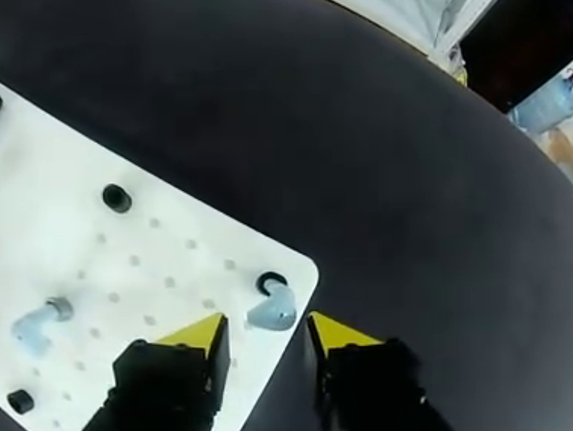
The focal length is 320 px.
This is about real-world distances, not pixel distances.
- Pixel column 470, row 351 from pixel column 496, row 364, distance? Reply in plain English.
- Straight-line distance, pixel column 470, row 351 to pixel column 496, row 364: 3.1 centimetres.
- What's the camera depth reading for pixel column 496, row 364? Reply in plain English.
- The distance between the camera and pixel column 496, row 364 comes out to 16.5 centimetres.
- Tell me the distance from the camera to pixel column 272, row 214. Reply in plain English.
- Looking through the camera, pixel column 272, row 214 is about 15.9 centimetres away.
